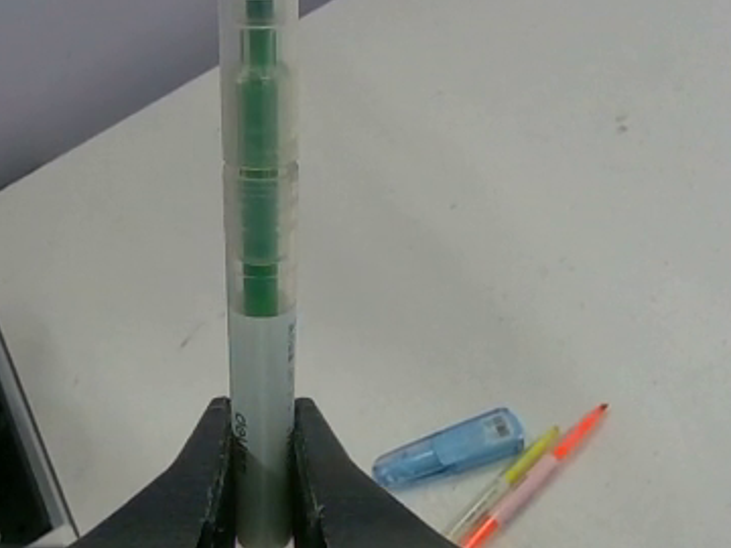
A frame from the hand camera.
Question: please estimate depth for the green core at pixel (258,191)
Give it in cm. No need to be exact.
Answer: 10

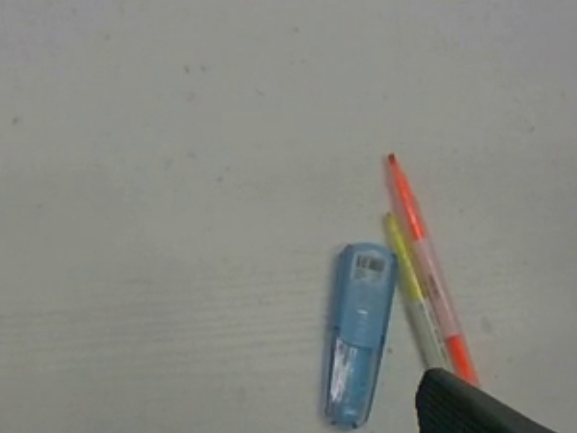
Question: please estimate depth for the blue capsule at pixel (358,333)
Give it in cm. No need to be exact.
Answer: 34

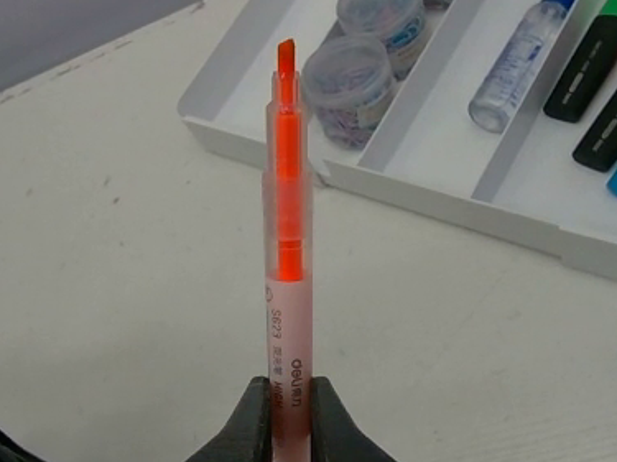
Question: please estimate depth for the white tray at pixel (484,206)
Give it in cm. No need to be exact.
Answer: 37

